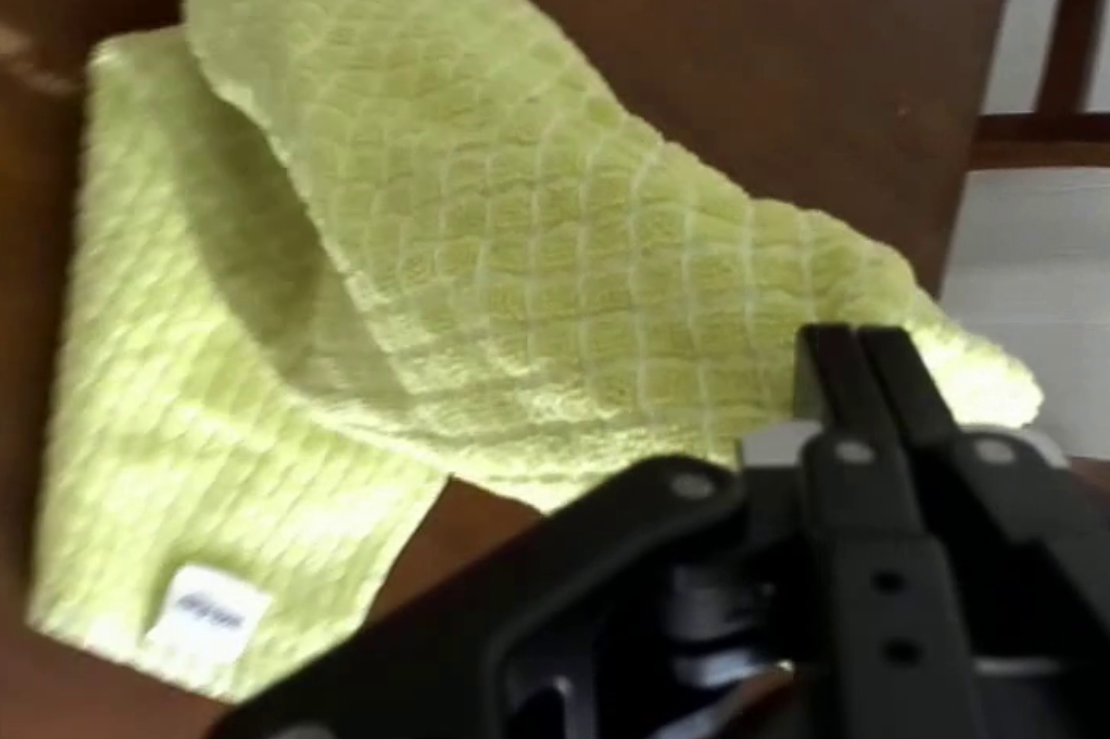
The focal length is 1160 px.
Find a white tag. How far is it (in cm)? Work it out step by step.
Location: (216, 606)
Edge pixels: (165, 597), (251, 634)
Span in pixels = sqrt((251 - 165)^2 + (634 - 597)^2) = 94 px
Physical span: about 3.1 cm
Distance from the camera = focal length * physical span / span in pixels = 1160 * 3.1 / 94 = 38.3 cm
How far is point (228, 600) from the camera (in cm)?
38.5
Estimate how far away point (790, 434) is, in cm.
14.5
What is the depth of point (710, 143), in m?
0.582
